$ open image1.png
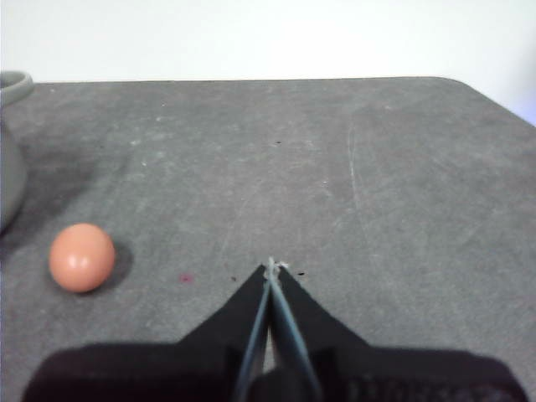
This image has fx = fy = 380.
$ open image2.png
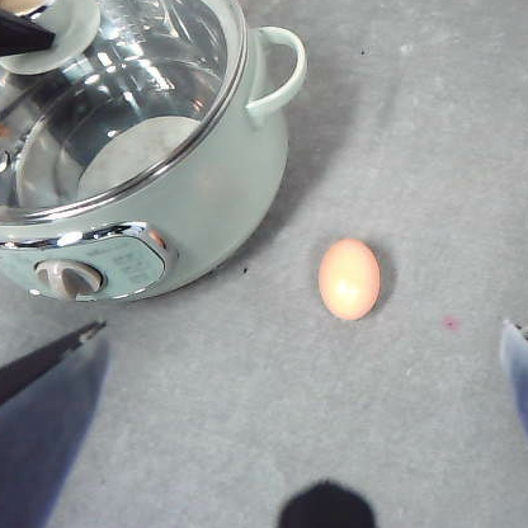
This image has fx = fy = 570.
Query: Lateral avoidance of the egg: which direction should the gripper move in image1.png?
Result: right
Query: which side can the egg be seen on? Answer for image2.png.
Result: right
